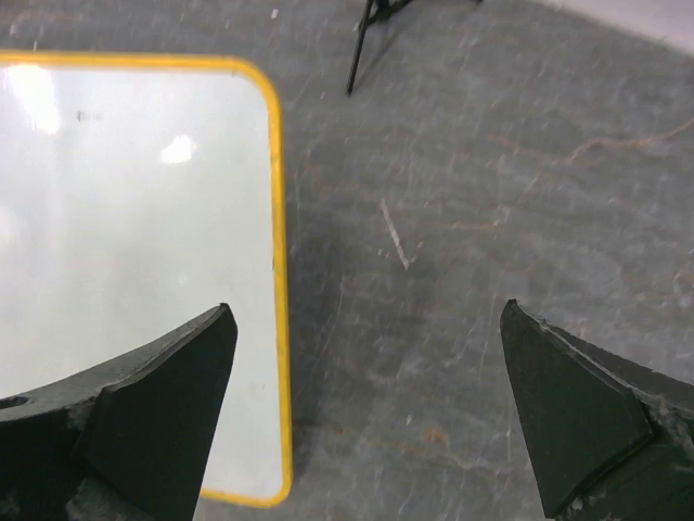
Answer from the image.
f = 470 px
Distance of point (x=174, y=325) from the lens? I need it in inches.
11.3 in

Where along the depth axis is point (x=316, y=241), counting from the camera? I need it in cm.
41.7 cm

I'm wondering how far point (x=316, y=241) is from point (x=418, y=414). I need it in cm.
16.9 cm

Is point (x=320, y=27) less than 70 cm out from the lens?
Yes

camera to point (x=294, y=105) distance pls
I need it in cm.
47.9 cm

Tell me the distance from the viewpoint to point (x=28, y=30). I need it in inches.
22.9 in

